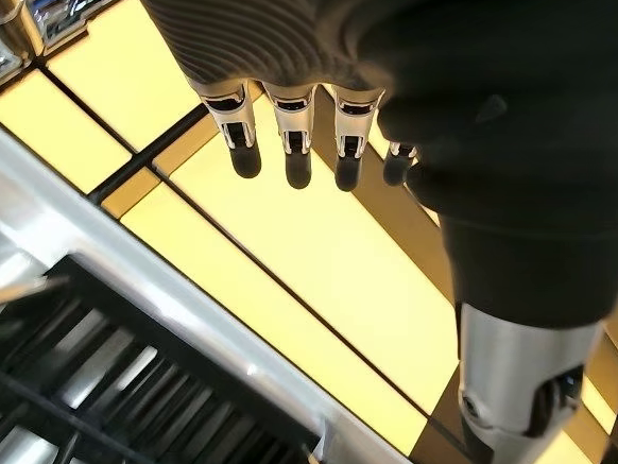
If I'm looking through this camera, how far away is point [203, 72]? roughly 88 mm
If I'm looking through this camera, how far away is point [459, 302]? roughly 69 mm
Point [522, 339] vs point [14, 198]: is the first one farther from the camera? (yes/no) no
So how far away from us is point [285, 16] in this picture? roughly 63 mm
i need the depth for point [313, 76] roughly 79 mm
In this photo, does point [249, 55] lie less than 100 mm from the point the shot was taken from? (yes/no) yes
